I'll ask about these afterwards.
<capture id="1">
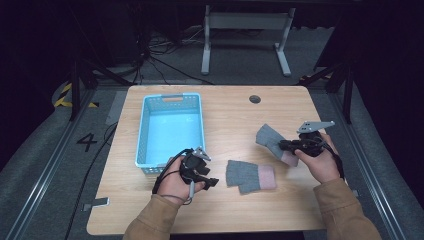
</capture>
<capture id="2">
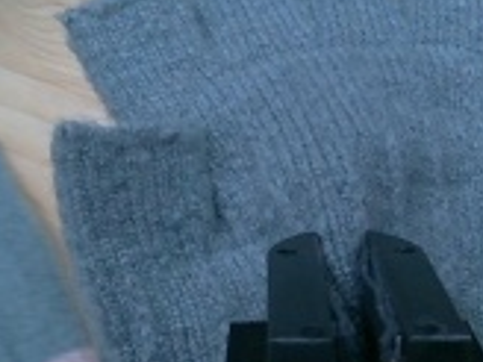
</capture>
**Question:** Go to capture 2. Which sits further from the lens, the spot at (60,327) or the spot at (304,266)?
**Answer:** The spot at (60,327) sits farther back.

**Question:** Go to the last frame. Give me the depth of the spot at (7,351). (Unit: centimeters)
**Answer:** Maybe 19.3 centimeters.

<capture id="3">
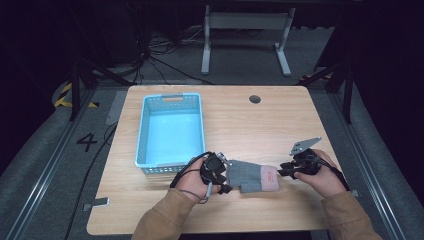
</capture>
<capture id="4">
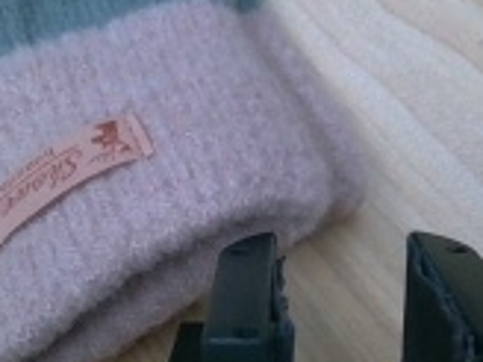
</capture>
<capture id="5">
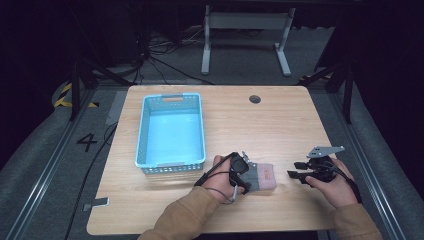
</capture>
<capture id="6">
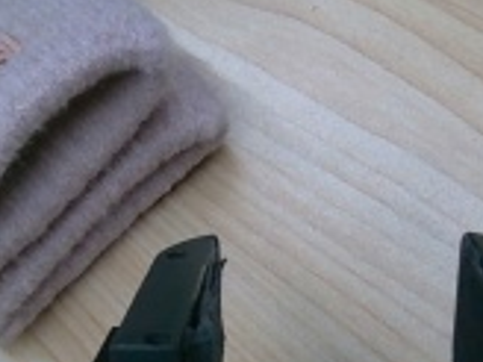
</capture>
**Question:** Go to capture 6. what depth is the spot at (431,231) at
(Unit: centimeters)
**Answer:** That's 14.9 centimeters.

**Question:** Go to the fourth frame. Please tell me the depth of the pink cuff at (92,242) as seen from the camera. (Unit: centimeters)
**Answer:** Roughly 11.5 centimeters.

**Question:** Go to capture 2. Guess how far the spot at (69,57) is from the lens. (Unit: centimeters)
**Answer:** The spot at (69,57) sits about 26.3 centimeters away.

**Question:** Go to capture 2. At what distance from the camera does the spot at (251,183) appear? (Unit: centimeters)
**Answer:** 12.6 centimeters from the camera.

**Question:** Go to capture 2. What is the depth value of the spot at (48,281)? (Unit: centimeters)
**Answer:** The depth is 20.6 centimeters.

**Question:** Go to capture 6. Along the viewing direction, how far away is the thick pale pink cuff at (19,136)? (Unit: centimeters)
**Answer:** That's 12.4 centimeters.

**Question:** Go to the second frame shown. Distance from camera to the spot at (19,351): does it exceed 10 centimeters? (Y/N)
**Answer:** Y

